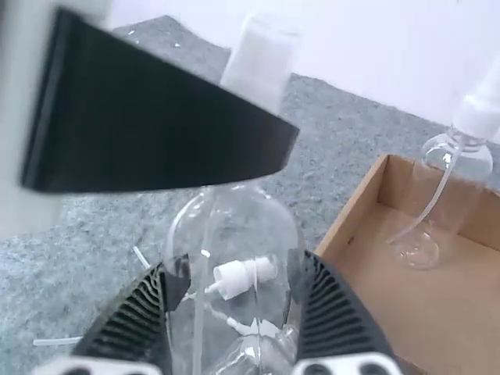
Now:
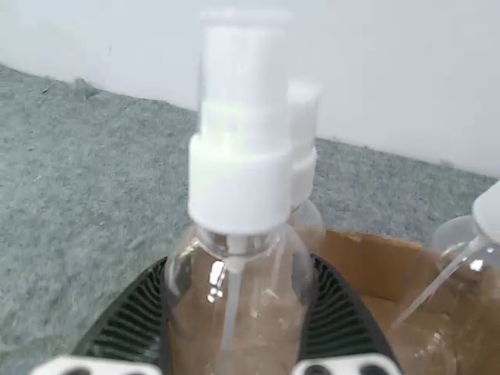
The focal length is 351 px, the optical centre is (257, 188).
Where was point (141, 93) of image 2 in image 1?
[305, 72]
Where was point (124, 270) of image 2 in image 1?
[300, 191]
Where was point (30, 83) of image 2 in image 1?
[217, 52]
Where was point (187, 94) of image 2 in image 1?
[346, 77]
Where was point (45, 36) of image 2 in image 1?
[239, 16]
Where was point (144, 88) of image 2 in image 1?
[309, 68]
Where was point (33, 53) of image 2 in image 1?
[224, 29]
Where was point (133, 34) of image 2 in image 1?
[314, 22]
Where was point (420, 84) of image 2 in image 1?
out of view
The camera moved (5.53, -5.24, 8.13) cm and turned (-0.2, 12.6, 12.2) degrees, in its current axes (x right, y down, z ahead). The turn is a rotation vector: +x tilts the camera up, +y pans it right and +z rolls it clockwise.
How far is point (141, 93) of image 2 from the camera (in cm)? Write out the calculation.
In image 1: (305, 72)
Lens distortion: small
With the camera's turn undone = (305, 72) rotated by (0.2, -12.6, -12.2) degrees = (202, 71)
Disparity in x = 202 - 141 = 61 px
Pixels from centre = 202 - 257 = -55 px
Depth = (focal length × move right - pixels from centre × move ahead) / disparity = (351 × 5.53 - (-55) × 8.13) / 61 = (1941.03 - (-447.15)) / 61 = 2388.18 / 61 = 39.2 cm
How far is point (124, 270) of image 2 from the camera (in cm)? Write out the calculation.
In image 1: (300, 191)
Lens distortion: small
With the camera's turn undone = (300, 191) rotated by (0.2, -12.6, -12.2) degrees = (223, 189)
Disparity in x = 223 - 124 = 99 px
Pixels from centre = 223 - 257 = -34 px
Depth = (focal length × move right - pixels from centre × move ahead) / disparity = (351 × 5.53 - (-34) × 8.13) / 99 = (1941.03 - (-276.42)) / 99 = 2217.45 / 99 = 22.4 cm
